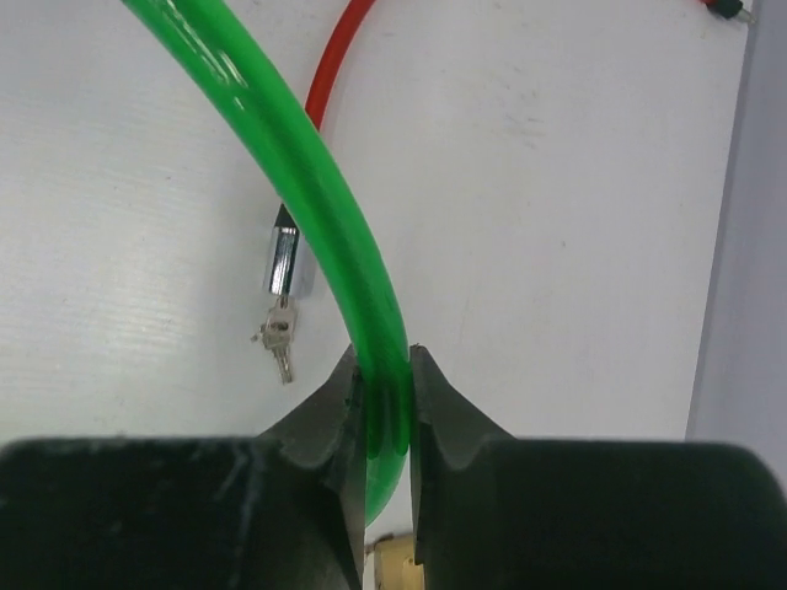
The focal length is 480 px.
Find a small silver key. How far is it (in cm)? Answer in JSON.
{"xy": [274, 334], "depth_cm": 29.5}
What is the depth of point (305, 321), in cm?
30.6
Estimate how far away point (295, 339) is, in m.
0.30
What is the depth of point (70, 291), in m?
0.26
